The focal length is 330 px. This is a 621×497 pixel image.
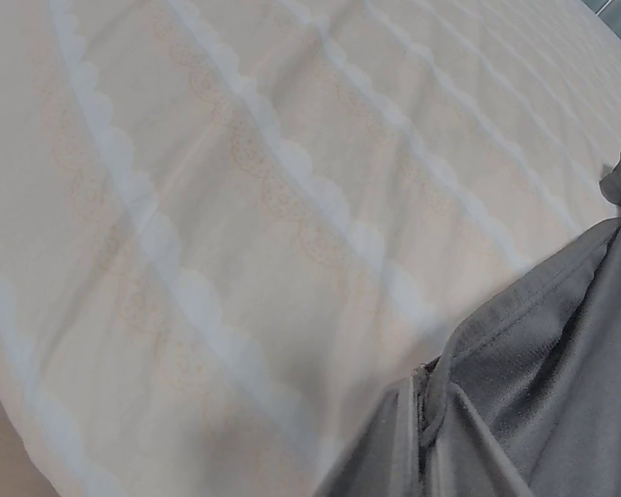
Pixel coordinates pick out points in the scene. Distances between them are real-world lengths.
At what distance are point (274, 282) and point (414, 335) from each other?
6.6cm

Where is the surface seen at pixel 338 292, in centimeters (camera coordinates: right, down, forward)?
(1.2, 1.9, 14.5)

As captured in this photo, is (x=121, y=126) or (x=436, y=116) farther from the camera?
(x=436, y=116)

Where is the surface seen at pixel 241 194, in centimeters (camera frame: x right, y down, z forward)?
(-3.2, -2.4, 15.3)

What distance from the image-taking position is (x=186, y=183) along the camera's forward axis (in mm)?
149

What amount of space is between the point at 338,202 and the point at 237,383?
0.092 m

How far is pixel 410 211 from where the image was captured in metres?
0.168

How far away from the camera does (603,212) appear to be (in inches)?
8.11

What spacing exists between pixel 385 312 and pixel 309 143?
0.094 metres

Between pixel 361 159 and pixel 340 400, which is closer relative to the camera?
pixel 340 400

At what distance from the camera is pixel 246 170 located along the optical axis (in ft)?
0.516

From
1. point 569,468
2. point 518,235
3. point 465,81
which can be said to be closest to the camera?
point 569,468

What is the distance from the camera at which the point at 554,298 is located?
0.491 ft

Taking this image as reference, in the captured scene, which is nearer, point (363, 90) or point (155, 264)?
point (155, 264)

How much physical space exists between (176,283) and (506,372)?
5.86 inches

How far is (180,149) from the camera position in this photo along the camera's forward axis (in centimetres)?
15.4

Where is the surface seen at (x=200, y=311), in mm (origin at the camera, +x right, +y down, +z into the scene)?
(-43, 24, 131)

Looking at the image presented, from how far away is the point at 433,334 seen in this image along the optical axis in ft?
0.473

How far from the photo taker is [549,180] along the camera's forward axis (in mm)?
205

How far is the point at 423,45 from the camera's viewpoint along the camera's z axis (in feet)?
0.764

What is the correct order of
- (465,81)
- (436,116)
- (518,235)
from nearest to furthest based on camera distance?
(518,235), (436,116), (465,81)

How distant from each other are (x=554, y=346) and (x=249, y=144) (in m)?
0.192

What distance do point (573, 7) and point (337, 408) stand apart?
102.2 centimetres
